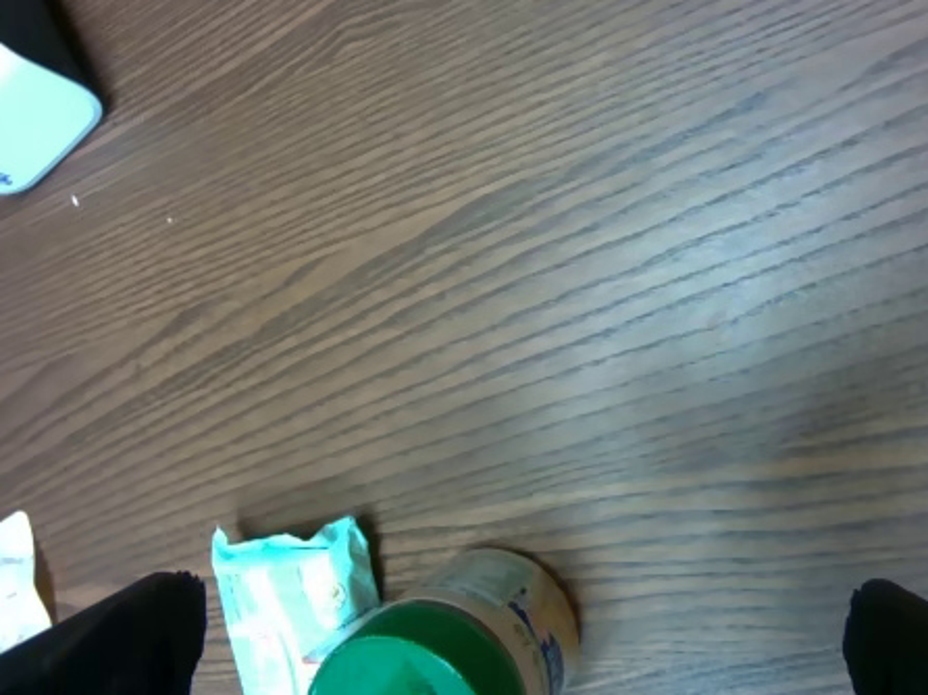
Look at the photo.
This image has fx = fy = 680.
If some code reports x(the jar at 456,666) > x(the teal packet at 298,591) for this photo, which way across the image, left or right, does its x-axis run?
Right.
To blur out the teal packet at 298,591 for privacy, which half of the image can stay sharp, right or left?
Right.
